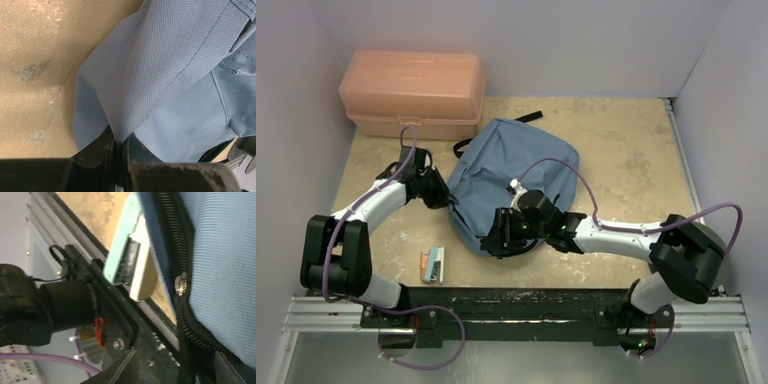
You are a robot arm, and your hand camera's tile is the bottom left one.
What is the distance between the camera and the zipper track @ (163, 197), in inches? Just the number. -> 6.1
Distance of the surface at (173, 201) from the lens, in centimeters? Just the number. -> 15.5
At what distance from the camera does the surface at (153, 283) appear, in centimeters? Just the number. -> 30.9
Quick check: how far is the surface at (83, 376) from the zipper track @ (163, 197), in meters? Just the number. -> 0.399
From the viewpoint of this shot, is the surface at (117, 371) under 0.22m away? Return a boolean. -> True
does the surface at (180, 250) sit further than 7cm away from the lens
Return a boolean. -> True
